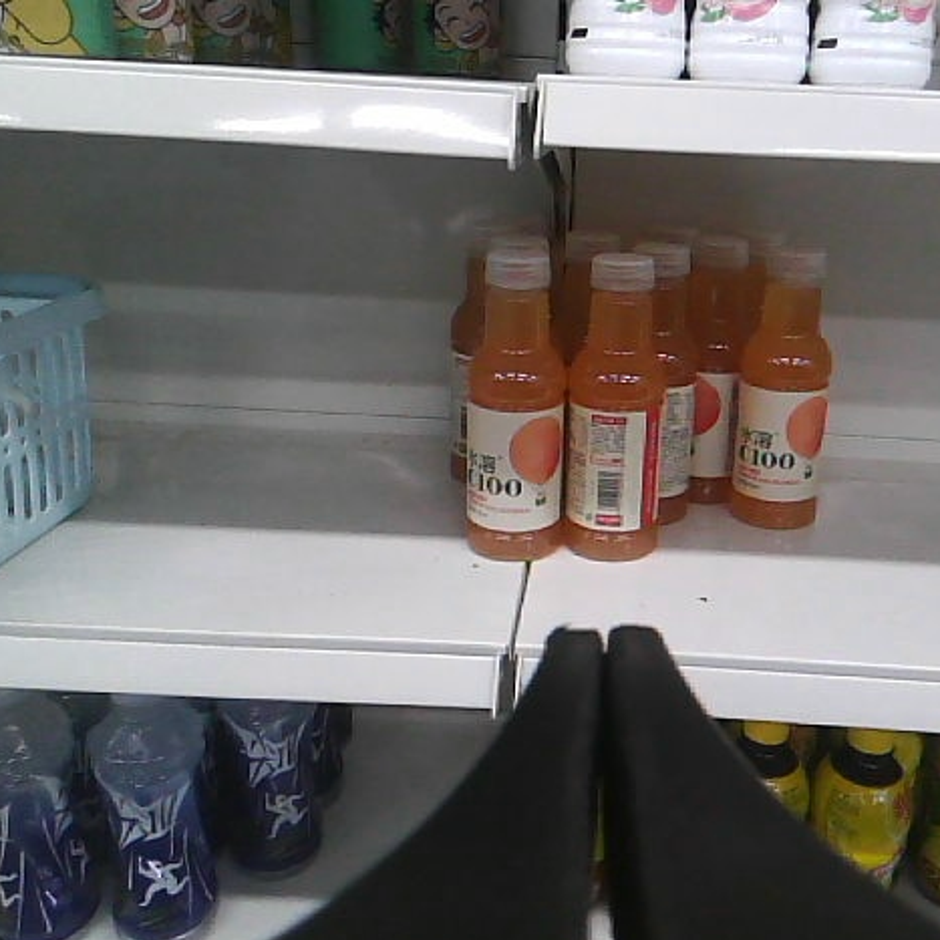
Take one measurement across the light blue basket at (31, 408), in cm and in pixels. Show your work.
Actual span ≈ 18.2 cm
Endpoints: (31, 276), (31, 542)
Span in the image = 542 - 276 = 266 px
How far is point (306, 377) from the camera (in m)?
0.86
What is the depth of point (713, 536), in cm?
70.1
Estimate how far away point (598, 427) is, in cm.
62.5
